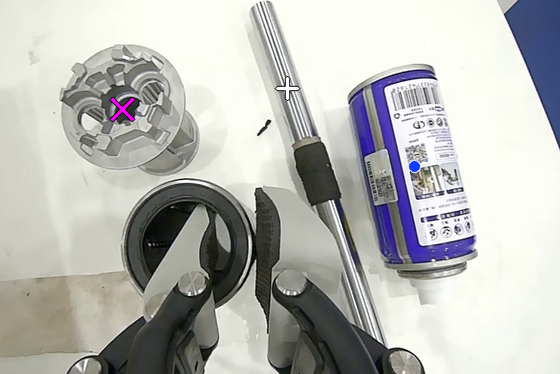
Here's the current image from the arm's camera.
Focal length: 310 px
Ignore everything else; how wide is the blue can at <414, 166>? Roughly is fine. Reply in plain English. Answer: To fit around the blue can at <414, 166>, the fingers should spread 0.04 metres.
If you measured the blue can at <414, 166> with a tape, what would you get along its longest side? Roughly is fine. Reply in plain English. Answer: The length of the blue can at <414, 166> is about 0.10 metres.
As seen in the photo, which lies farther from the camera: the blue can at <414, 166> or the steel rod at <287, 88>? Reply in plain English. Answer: From the camera's viewpoint, the farther of the blue can at <414, 166> and the steel rod at <287, 88> is the steel rod.
